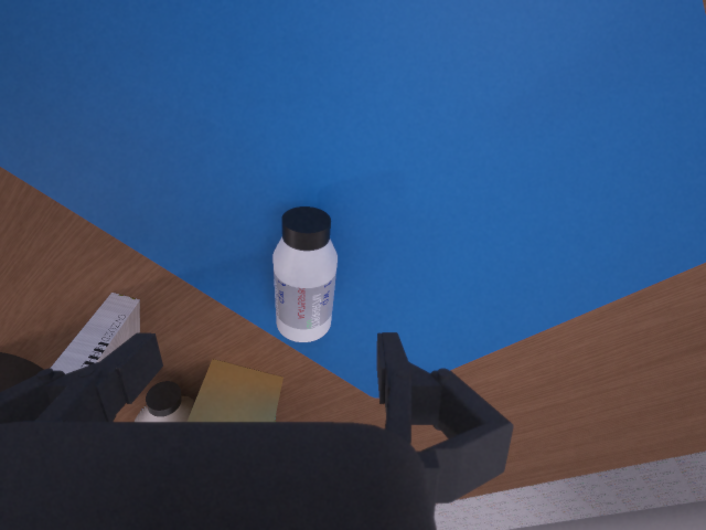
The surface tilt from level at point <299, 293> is 2 degrees.
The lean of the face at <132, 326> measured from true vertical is 0 degrees.
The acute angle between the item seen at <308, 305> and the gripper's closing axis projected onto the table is 83 degrees.
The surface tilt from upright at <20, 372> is 8 degrees.
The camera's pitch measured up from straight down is 40 degrees.
